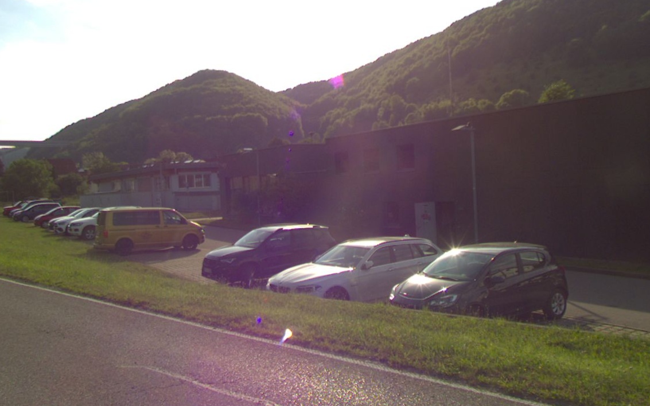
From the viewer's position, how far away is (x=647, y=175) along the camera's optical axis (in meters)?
19.5

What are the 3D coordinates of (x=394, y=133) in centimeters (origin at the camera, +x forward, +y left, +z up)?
(2872, -342, 337)

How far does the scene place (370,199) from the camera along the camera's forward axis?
3054 cm

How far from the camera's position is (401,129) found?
28309 mm

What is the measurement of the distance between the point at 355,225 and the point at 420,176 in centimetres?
424

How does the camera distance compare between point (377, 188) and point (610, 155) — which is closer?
point (610, 155)

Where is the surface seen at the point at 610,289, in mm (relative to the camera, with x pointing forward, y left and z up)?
(15289, -7203, -2120)

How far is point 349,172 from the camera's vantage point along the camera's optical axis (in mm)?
34063

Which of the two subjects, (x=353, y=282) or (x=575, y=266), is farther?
(x=575, y=266)

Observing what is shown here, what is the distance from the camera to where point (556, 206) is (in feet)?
72.3

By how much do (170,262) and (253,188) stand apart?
19384mm

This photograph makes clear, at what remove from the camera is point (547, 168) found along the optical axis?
22306mm

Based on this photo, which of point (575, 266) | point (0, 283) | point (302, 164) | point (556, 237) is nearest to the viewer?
point (0, 283)

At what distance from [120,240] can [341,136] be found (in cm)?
1381

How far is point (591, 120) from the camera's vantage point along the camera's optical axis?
20.9 meters

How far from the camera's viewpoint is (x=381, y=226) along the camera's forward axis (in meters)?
30.2

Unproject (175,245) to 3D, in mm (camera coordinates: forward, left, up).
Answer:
(24944, 6648, -1809)

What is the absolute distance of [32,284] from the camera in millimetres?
9332

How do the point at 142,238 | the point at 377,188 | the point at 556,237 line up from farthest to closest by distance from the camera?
1. the point at 377,188
2. the point at 142,238
3. the point at 556,237

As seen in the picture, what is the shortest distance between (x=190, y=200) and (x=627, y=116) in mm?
44986

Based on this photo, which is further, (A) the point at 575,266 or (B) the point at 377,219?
(B) the point at 377,219

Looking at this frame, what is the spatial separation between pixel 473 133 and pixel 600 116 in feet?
13.9

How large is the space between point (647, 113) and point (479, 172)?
22.6 ft
